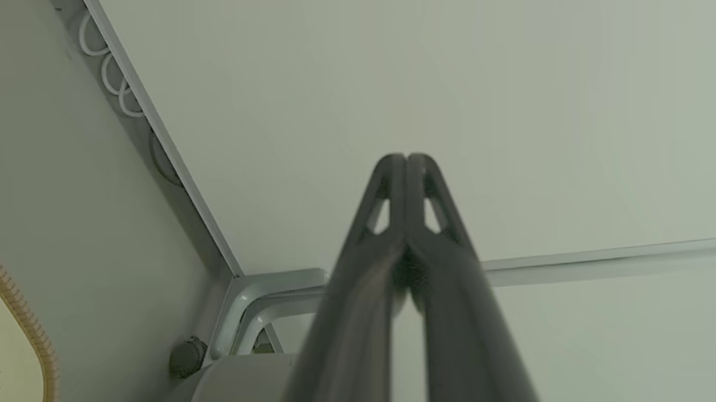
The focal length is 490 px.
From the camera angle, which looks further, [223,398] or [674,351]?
[674,351]

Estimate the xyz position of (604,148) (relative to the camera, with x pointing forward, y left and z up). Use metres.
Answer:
(0.699, -0.369, 0.076)

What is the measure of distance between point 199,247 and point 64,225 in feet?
1.046

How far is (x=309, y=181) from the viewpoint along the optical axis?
0.806m

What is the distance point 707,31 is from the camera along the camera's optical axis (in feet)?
1.841

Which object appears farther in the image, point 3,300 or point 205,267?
point 205,267

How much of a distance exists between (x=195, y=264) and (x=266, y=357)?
0.280m

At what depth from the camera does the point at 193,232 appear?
0.971 meters

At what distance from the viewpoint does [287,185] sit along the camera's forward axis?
0.818 meters

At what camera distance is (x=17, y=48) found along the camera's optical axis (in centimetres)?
62.2

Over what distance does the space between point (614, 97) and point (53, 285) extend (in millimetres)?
768

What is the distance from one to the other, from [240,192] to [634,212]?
650mm

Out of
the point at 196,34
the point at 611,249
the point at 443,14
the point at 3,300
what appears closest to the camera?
the point at 3,300

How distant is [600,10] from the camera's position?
1.848 ft

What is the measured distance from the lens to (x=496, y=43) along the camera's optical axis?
0.610 meters

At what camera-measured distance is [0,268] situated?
412 millimetres

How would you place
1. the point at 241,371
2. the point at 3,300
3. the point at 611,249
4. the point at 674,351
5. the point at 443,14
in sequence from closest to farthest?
the point at 3,300 → the point at 443,14 → the point at 241,371 → the point at 611,249 → the point at 674,351

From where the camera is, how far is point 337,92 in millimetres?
690

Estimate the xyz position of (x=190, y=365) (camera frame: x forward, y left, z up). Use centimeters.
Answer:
(86.8, 26.7, -26.1)

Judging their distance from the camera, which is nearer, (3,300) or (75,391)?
(3,300)

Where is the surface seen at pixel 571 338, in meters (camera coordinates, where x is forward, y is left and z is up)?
(1.001, -0.434, -0.281)

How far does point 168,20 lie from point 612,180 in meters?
0.684

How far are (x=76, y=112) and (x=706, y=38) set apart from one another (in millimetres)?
856
